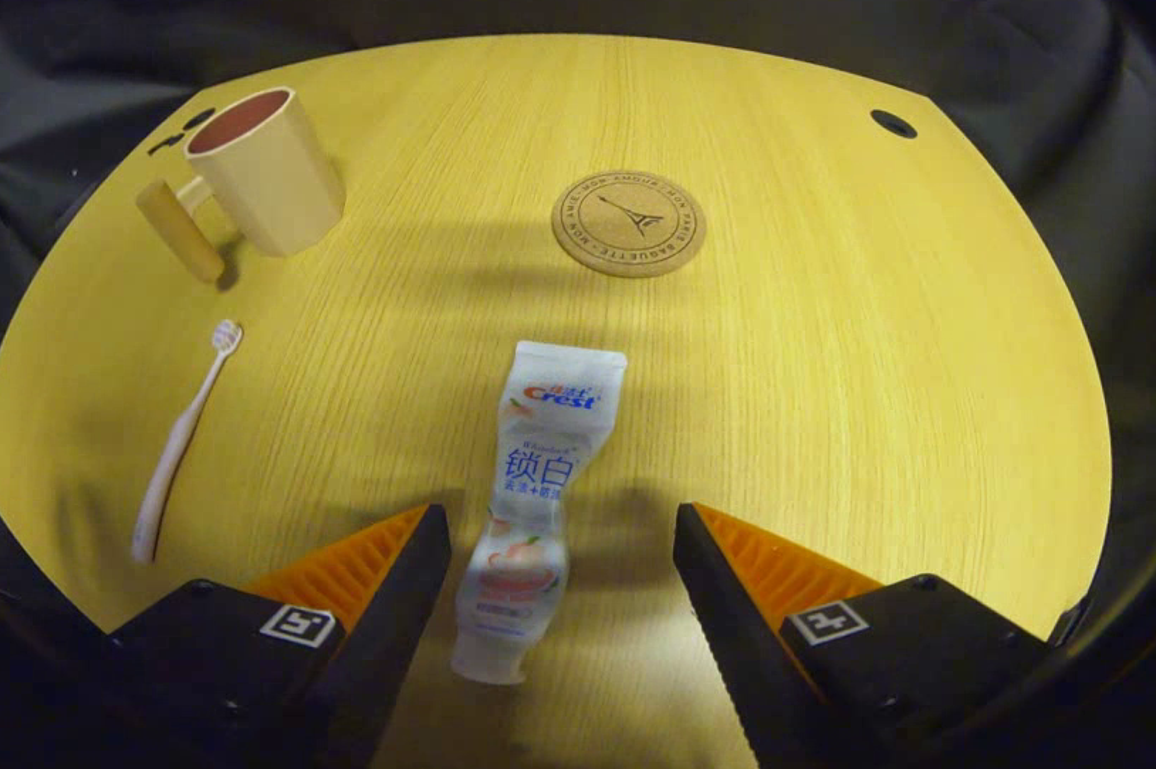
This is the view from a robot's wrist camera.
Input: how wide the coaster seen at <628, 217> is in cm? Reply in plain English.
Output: Around 9.0 centimeters across.
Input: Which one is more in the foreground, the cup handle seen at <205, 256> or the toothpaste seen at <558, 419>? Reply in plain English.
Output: The toothpaste.
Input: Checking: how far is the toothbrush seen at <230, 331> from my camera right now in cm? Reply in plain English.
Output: Maybe 22.5 centimeters.
